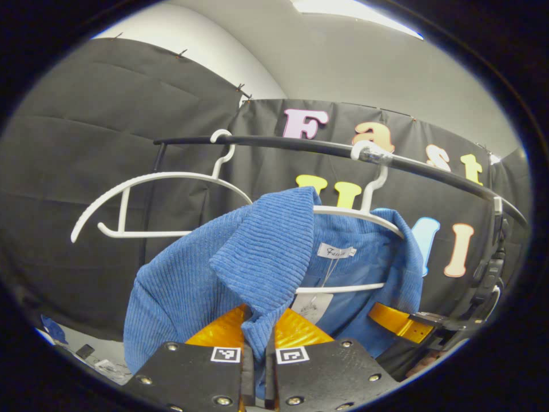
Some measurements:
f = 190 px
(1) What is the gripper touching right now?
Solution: The gripper's fingers are at the front edge of the blue garment and appear to be pinching it.
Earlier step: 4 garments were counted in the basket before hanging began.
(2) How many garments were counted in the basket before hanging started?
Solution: 4 garments
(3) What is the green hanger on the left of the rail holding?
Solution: That hanger is white, and it's empty.
(4) Please determine how far apart the black rail located at (287, 144) and the blue corduroy jacket located at (207, 274) are. In m, please. Roughly is fine.
Solution: 0.21
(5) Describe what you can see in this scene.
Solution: A ribbed blue garment hangs on a white hanger from a dark rail, with an empty white hanger to its left. Behind them is a black cloth backdrop with colourful letters attached to it. The gripper, with its orange fingers, is at the bottom of the view.
